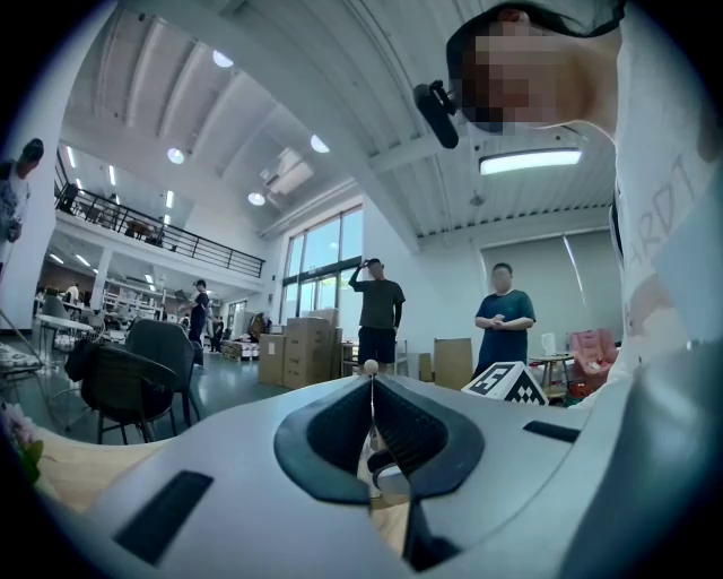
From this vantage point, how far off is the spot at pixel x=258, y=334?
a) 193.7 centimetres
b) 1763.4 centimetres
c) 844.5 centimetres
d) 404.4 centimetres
d)
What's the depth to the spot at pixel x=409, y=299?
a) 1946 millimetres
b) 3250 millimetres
b)
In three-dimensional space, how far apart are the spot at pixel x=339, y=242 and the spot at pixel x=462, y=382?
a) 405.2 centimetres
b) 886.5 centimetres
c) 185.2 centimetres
a)
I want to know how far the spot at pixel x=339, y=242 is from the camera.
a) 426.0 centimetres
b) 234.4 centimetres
a)
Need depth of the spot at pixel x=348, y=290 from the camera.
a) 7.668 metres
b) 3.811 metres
b)
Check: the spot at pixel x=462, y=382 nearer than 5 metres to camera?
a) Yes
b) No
a)
